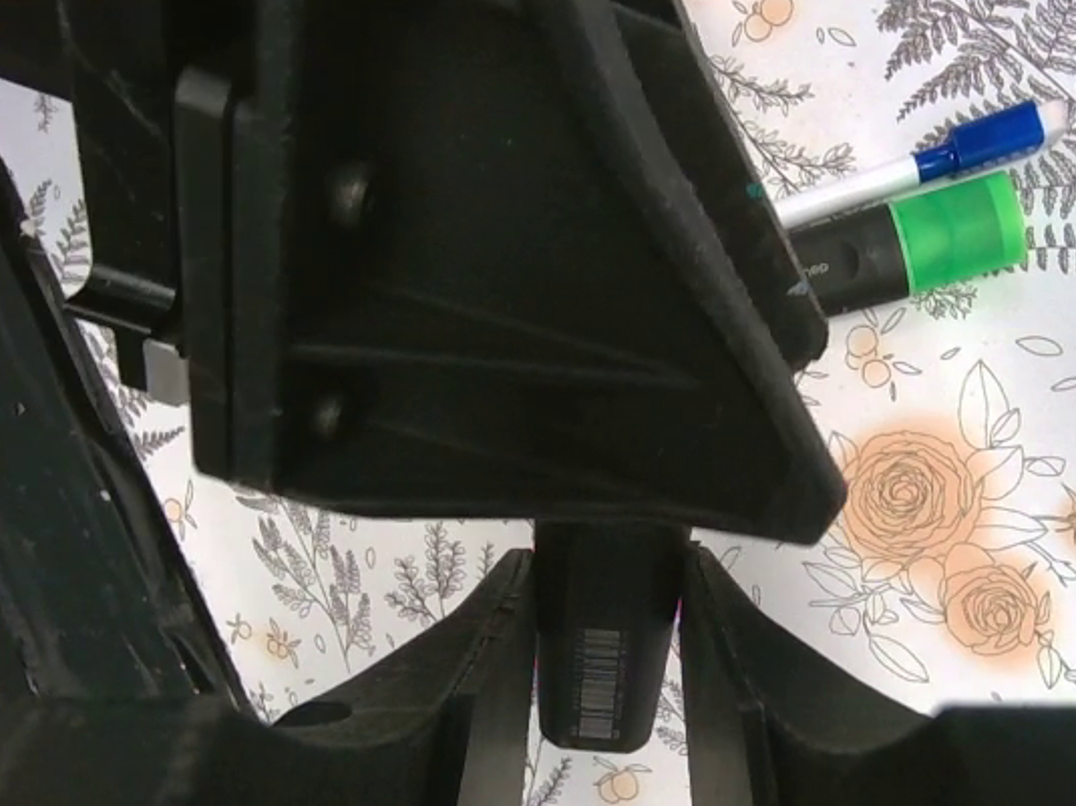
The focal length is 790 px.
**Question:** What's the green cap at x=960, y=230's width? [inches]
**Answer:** Just about 1.3 in.

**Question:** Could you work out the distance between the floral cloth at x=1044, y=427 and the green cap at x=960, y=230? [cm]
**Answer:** approx 6.2 cm

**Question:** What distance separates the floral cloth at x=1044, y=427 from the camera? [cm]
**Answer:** Estimated at 22.7 cm.

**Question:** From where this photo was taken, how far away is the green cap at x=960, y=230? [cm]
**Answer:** Roughly 21.6 cm from the viewpoint.

